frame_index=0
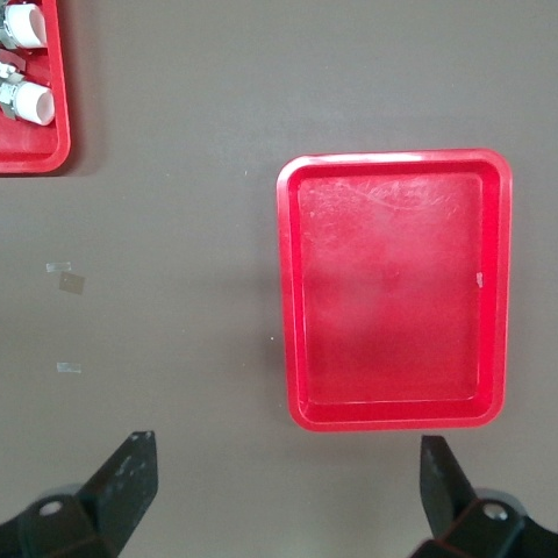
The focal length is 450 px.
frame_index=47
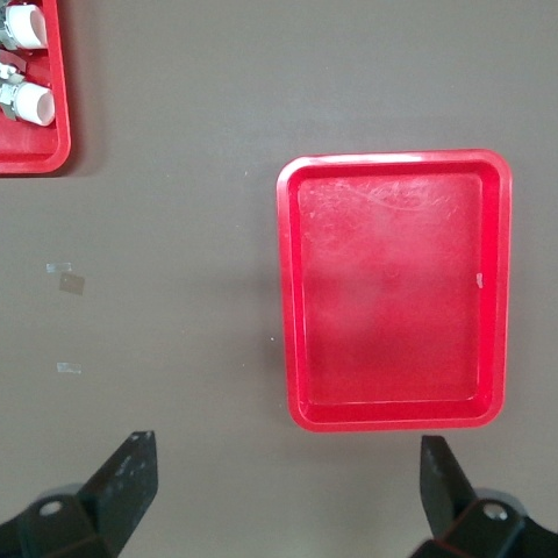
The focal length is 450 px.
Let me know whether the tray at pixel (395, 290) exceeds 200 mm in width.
yep
